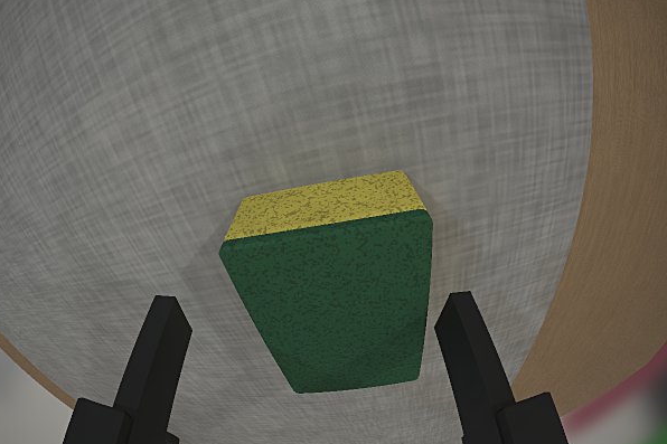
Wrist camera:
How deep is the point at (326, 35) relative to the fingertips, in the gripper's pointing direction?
About 0.044 meters
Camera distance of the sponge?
About 0.101 meters
